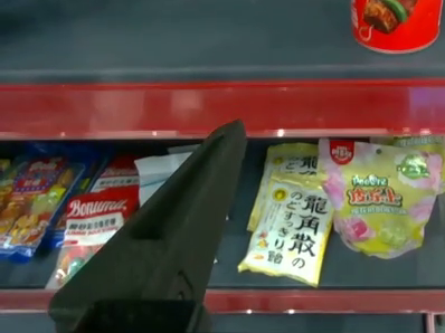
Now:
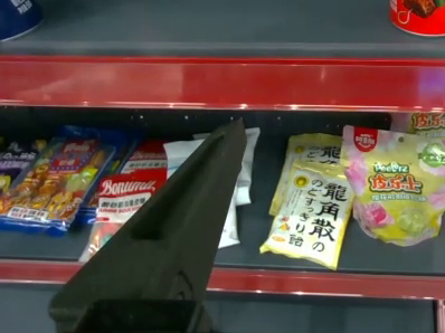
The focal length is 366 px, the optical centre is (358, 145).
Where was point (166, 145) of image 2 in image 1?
[137, 162]
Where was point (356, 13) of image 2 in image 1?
[316, 29]
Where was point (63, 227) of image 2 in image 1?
[28, 252]
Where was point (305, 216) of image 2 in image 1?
[284, 231]
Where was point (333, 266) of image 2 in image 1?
[315, 283]
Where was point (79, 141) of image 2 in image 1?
[46, 159]
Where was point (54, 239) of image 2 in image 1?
[18, 266]
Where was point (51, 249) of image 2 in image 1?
[15, 277]
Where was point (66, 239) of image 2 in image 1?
[31, 265]
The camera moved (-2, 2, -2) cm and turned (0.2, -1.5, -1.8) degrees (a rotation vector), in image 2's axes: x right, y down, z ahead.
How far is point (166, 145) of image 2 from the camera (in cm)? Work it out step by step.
Match in image 1: (137, 162)
Lens distortion: small
Without the rotation = (137, 162) rotated by (-0.2, 1.5, 1.8) degrees = (149, 156)
Disparity in x = 149 − 166 = -17 px
Pixels from centre = 149 − 358 = -209 px
Depth = (focal length × move right − pixels from centre × move ahead) / disparity = (366 × (-2) − (-209) × (-2)) / (-17) = (-732 − 418) / (-17) = -1150 / (-17) = 67.6 cm
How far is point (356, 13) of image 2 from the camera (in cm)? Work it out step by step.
Match in image 1: (316, 29)
Lens distortion: small
Without the rotation = (316, 29) rotated by (-0.2, 1.5, 1.8) degrees = (329, 30)
Disparity in x = 329 − 356 = -27 px
Pixels from centre = 329 − 358 = -29 px
Depth = (focal length × move right − pixels from centre × move ahead) / disparity = (366 × (-2) − (-29) × (-2)) / (-27) = (-732 − 58) / (-27) = -790 / (-27) = 29.3 cm
